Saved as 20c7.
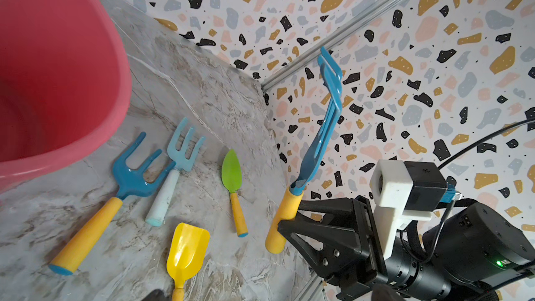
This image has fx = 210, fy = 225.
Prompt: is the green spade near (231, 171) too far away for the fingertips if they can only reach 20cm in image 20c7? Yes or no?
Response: yes

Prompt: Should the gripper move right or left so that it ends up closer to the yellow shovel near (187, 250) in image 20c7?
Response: left

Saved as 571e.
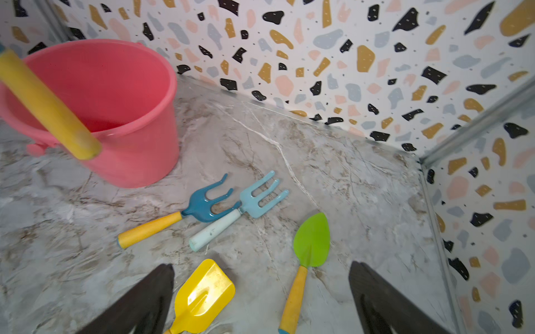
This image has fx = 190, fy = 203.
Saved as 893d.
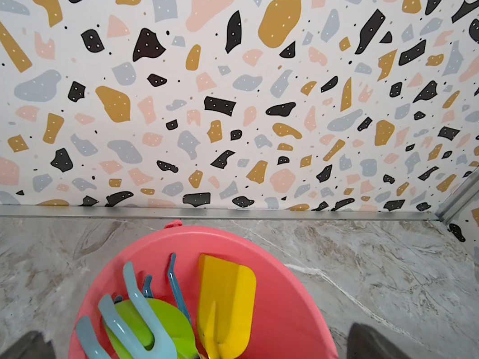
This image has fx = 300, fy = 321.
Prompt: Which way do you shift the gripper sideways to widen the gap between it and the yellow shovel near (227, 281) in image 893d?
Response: left

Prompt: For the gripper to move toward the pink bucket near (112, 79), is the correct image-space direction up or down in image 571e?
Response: up

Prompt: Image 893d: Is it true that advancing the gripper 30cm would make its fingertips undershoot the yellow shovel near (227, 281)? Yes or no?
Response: no

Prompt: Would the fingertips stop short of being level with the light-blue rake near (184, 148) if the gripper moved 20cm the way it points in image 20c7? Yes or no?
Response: yes

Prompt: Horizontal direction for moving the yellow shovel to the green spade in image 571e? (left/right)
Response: right

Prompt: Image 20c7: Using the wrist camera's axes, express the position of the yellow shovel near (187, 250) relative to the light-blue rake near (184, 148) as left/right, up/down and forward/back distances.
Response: 3.1cm right, 18.0cm down, 5.9cm back

